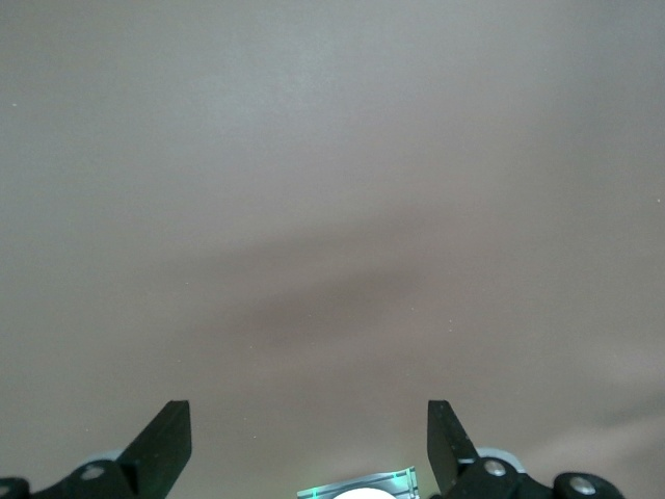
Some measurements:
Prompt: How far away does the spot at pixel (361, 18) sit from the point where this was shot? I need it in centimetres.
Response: The camera is 47.0 cm from the spot at pixel (361, 18).

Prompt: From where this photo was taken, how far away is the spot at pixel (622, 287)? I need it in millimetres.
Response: About 608 mm from the camera.

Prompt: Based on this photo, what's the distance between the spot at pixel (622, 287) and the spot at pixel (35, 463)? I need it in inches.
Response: The distance is about 36.2 in.

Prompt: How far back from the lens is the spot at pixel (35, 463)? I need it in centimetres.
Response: 59.2 cm.

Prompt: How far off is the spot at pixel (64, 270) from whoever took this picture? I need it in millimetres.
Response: That's 517 mm.

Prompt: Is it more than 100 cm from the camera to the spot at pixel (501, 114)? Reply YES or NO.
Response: NO

